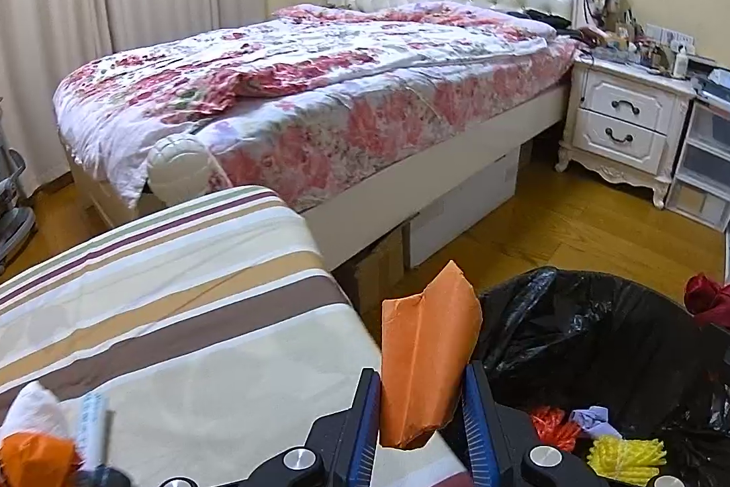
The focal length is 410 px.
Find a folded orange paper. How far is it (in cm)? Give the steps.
Position in the image: (426, 351)
Edges: (381, 353), (470, 356)
Size in pixels = √((470 − 381)² + (356 − 353)²) = 89 px
Physical size ≈ 2.7 cm
Depth = focal length × physical size ÷ size in pixels = 410 × 2.7 ÷ 89 = 12.4 cm
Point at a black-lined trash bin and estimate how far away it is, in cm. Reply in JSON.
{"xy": [610, 338], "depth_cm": 36.4}
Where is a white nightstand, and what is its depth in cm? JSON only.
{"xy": [630, 129], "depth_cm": 149.4}
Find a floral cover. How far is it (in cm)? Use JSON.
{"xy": [315, 96], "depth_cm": 67.1}
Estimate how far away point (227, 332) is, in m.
0.22
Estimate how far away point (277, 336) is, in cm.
21.9
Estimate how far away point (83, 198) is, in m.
1.72
